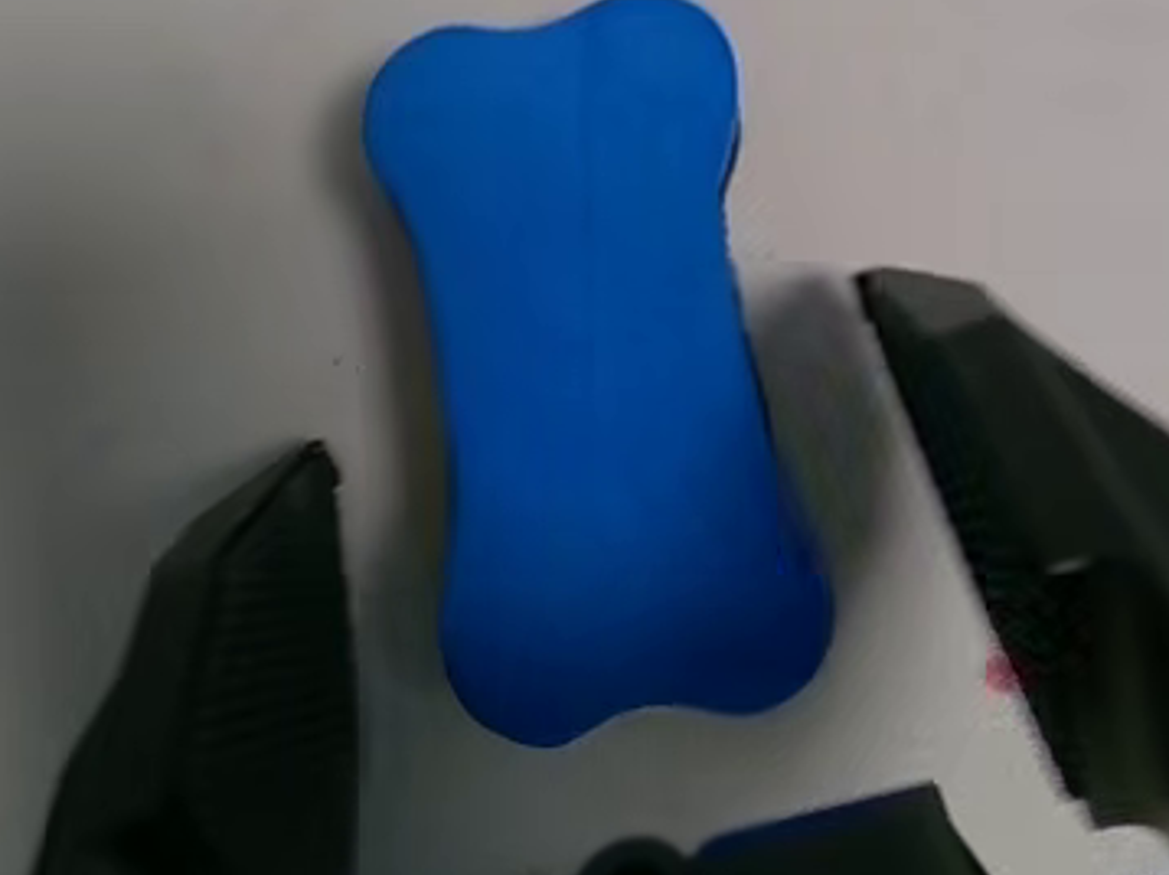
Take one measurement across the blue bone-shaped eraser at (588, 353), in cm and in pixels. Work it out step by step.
Actual size ≈ 7.3 cm
Edges: (531, 28), (651, 710)
Size in the image = √((651 - 531)² + (710 - 28)²) = 692 px
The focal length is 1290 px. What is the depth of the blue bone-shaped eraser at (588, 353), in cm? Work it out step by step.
Depth = focal length × actual size / size in the image = 1290 × 7.3 / 692 = 13.6 cm
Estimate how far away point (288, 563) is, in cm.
11.8
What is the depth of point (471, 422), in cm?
12.6
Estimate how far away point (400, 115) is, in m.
0.143
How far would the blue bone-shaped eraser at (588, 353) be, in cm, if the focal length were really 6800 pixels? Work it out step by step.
Depth = focal length × actual size / size in the image = 6800 × 7.3 / 692 = 71.7 cm
